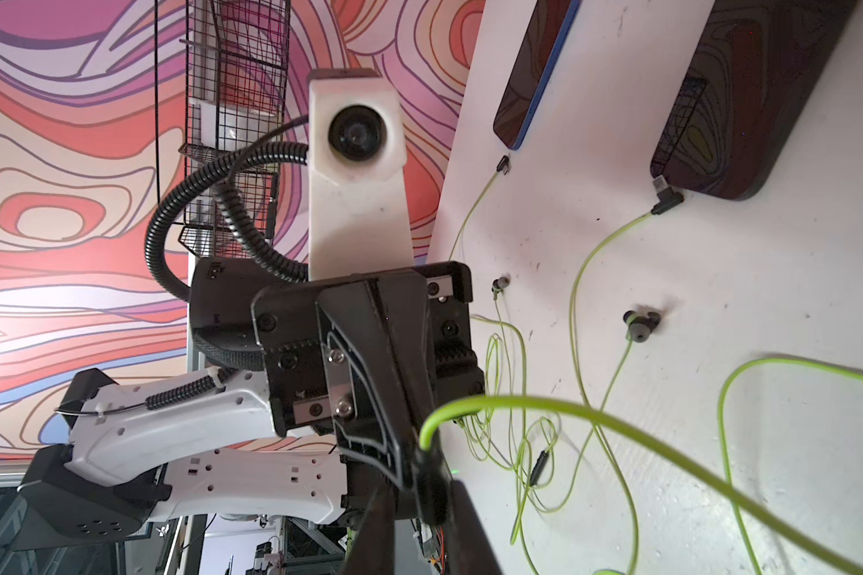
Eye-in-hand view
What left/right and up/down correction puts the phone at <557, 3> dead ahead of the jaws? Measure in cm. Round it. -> 13 to the right, then 15 up
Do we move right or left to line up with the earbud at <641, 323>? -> right
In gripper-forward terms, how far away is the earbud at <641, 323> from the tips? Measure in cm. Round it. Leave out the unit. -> 16
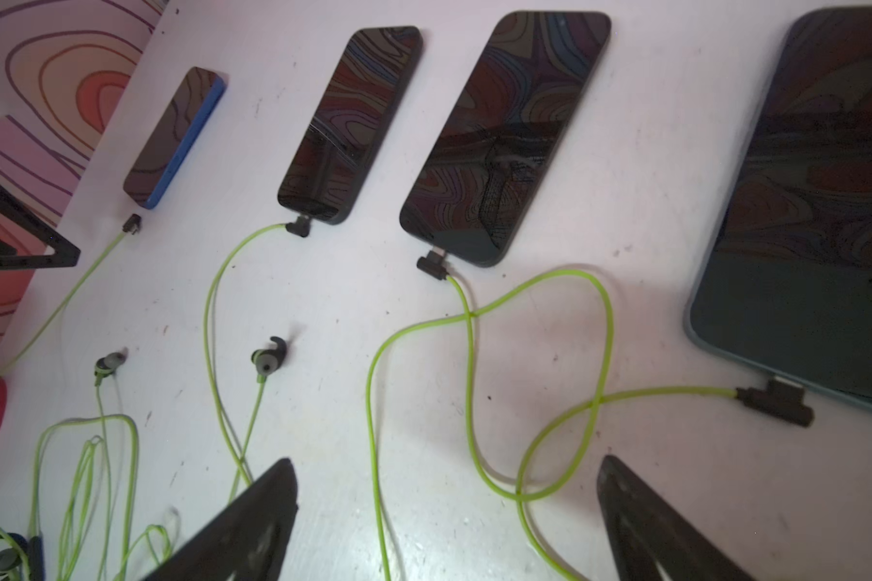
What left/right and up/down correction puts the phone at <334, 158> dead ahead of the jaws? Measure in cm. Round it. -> 9 to the left, then 6 up
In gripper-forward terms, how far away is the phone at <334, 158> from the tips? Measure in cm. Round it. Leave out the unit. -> 19
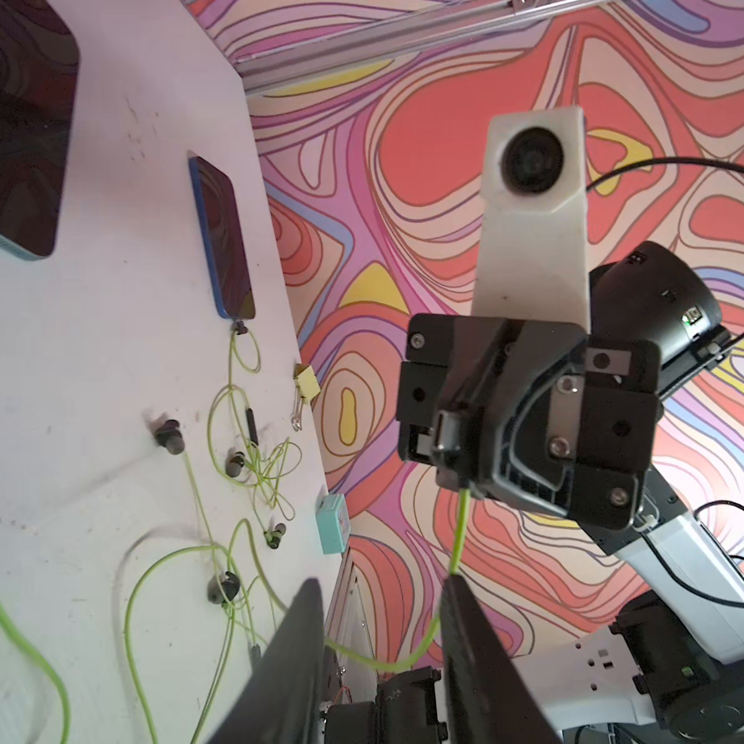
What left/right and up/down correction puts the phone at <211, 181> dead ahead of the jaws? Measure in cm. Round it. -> 17 to the left, then 5 up
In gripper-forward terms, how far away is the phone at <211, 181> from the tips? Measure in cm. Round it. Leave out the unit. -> 38
